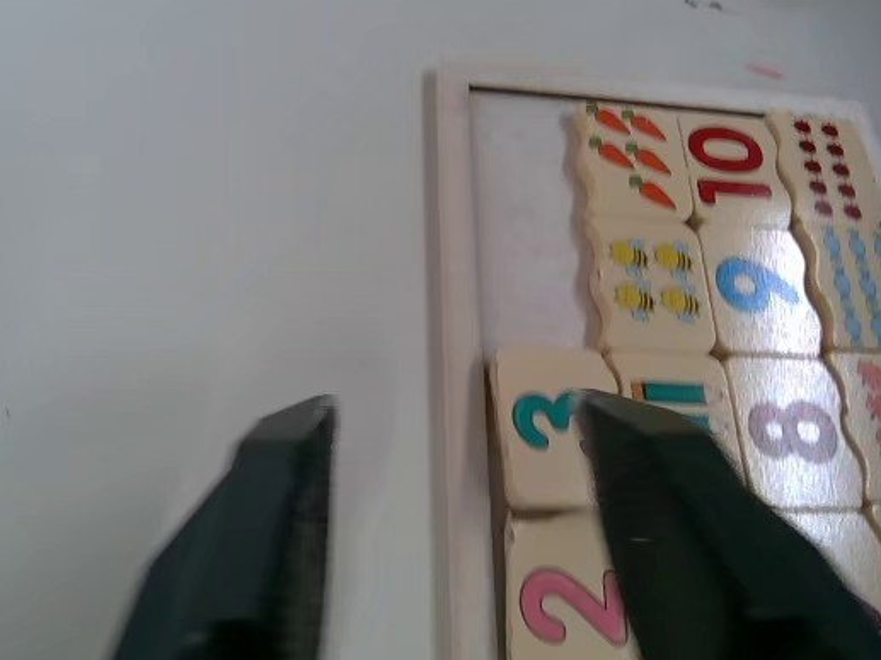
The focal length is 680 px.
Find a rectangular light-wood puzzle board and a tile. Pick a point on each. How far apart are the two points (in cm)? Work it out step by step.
Rectangular light-wood puzzle board: at (692, 251), depth ≈ 16.7 cm
Tile: at (798, 457), depth ≈ 14.9 cm
Offset in the image plane ≈ 5.1 cm
Depth offset = 16.7 - 14.9 = 1.8 cm
Straight-line distance = √(offset in the image plane² + depth offset²) = √(5.1² + 1.8²) = 5.4 cm
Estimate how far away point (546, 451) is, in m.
0.141
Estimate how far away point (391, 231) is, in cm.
16.2
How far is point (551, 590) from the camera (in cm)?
13.1
